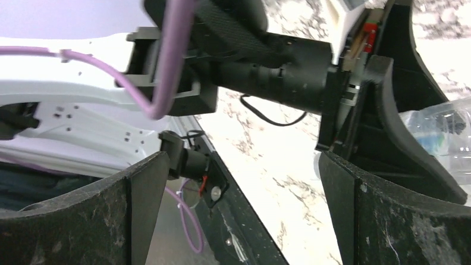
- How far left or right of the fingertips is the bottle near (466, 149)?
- 148 millimetres to the right
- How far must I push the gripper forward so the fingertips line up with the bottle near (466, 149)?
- 12 millimetres
